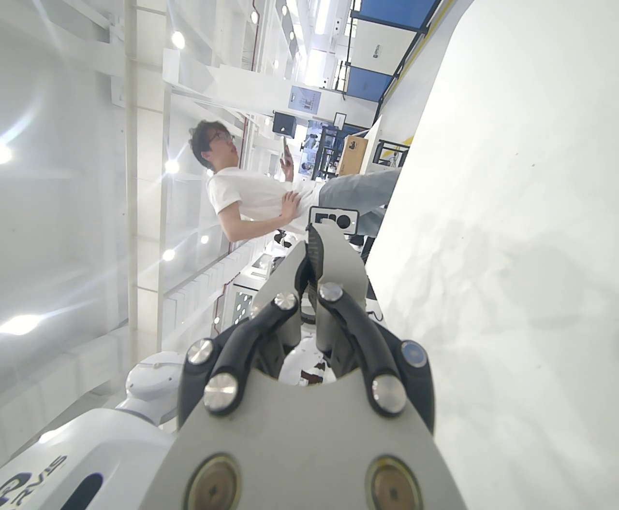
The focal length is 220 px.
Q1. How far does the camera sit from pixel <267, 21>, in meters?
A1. It's about 4.180 m away.

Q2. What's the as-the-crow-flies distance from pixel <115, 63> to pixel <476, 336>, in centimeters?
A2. 433.0 cm

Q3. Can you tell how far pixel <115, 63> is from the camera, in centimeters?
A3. Depth: 265.9 cm.

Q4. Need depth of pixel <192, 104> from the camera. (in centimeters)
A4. Looks like 360.2 cm.

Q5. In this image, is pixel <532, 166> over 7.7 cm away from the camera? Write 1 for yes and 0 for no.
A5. 1

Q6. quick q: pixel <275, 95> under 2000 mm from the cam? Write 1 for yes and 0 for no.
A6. 0

